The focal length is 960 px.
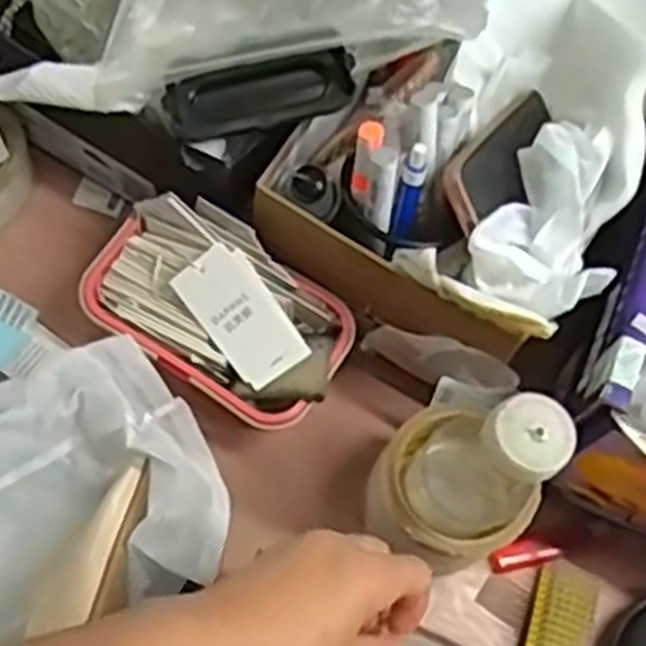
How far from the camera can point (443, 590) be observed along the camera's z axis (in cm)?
61.1

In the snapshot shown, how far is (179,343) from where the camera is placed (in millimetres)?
599

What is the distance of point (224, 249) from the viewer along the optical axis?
59.4 cm

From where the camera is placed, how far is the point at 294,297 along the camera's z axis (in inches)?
23.56

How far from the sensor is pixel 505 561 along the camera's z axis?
615 millimetres

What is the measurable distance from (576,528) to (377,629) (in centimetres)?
20.8

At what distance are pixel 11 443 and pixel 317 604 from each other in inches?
9.17

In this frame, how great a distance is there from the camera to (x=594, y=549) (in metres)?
0.630

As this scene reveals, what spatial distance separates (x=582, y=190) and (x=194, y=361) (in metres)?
0.252

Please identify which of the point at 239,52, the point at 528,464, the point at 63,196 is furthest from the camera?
the point at 63,196

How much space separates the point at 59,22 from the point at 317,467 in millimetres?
325

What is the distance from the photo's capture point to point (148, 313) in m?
0.603

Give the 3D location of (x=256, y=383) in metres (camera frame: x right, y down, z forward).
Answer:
(-0.041, 0.038, 0.590)

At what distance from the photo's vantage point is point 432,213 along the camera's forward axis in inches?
23.72

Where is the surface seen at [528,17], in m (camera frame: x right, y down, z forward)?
(0.145, -0.217, 0.712)

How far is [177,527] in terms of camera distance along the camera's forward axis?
20.69 inches

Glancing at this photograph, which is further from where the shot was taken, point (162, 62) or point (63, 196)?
point (63, 196)

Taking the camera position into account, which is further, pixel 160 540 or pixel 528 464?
pixel 160 540

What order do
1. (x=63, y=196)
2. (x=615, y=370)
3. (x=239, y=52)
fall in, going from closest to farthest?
(x=615, y=370) → (x=239, y=52) → (x=63, y=196)

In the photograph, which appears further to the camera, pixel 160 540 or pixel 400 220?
pixel 400 220

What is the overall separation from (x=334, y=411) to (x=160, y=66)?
0.796 feet

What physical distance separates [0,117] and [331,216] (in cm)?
24.7

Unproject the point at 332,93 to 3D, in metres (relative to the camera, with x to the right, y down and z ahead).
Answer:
(0.005, -0.138, 0.589)
